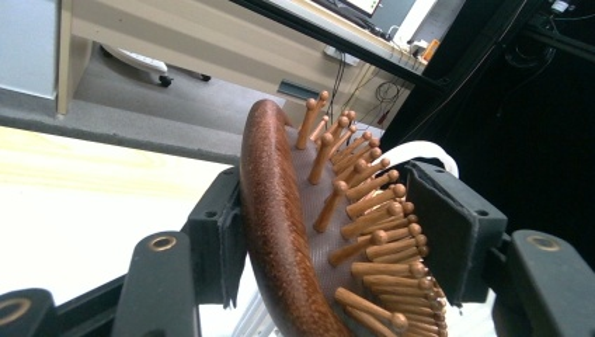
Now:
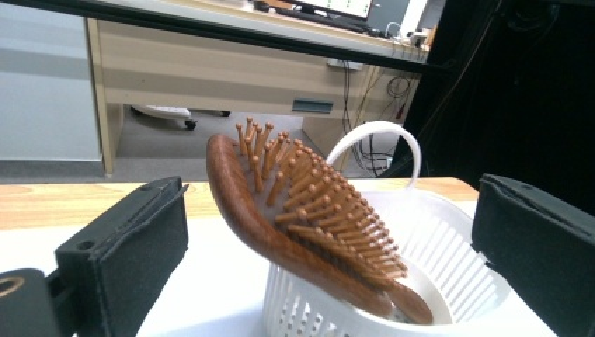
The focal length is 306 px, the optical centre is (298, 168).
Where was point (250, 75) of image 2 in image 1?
[242, 43]
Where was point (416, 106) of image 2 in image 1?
[402, 115]
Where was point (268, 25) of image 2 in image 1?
out of view
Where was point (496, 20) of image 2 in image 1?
[496, 49]
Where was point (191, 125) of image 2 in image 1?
[166, 82]
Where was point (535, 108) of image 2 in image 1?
[510, 143]
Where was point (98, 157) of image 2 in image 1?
[51, 94]
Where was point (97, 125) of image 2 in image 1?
[56, 57]
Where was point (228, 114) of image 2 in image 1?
[207, 79]
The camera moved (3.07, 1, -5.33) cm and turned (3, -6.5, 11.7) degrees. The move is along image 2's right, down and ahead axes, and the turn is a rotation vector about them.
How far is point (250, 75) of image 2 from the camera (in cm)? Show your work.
In image 1: (242, 43)
Lens distortion: small
Without the rotation = (242, 43) rotated by (-3, 6.5, -11.7) degrees = (256, 73)
Shift in x = 256 - 250 = 6 px, too small to triangulate
Estimated depth: about 130.7 cm
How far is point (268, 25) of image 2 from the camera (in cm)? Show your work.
In image 1: out of view, so can't triangulate
Estimated depth: about 116.7 cm
